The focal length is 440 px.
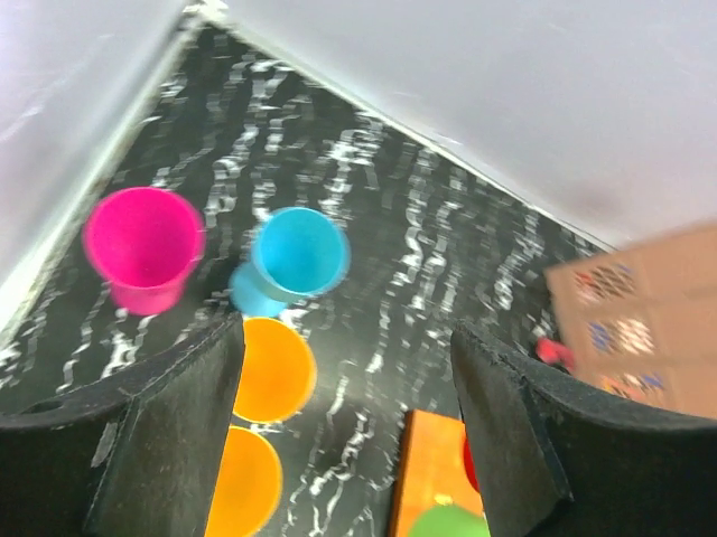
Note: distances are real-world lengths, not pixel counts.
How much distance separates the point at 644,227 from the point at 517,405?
841mm

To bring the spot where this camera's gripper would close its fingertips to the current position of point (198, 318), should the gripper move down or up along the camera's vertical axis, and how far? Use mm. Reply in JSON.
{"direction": "down", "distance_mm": 34}

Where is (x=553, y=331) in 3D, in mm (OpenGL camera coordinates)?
(331, -98, -709)

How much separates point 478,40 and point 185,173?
1.324 ft

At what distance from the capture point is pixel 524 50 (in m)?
0.547

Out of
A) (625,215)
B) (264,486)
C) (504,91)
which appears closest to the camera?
(264,486)

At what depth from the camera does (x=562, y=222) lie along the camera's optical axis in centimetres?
78.2

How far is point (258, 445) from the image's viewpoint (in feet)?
1.148

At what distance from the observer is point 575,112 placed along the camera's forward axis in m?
0.604

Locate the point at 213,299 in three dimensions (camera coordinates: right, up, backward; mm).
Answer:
(-158, -32, -508)

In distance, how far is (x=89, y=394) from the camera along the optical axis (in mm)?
82

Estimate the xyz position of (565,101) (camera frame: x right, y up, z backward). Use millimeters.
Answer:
(294, 233, -594)

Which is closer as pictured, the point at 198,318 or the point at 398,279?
the point at 198,318

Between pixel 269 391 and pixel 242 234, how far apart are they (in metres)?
0.211

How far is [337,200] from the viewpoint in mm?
607

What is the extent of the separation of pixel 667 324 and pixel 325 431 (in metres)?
0.459

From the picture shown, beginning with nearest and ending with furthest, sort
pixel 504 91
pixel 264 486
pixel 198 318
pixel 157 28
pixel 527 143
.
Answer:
pixel 264 486
pixel 198 318
pixel 157 28
pixel 504 91
pixel 527 143

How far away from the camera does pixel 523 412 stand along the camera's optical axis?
8.5cm

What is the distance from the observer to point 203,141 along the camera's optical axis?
1.801ft

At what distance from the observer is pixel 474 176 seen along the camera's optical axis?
0.723m

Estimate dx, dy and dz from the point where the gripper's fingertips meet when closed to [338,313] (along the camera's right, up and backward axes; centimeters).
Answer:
(-1.3, -3.5, -41.7)

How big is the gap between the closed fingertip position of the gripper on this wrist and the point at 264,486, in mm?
261

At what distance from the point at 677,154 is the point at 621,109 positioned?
0.122 meters

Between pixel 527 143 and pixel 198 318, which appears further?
pixel 527 143

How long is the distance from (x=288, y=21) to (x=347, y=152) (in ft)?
0.638

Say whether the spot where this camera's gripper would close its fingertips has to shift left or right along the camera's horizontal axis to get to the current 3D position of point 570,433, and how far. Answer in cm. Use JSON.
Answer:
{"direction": "right", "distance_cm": 3.6}

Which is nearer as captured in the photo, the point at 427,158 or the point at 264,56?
the point at 264,56
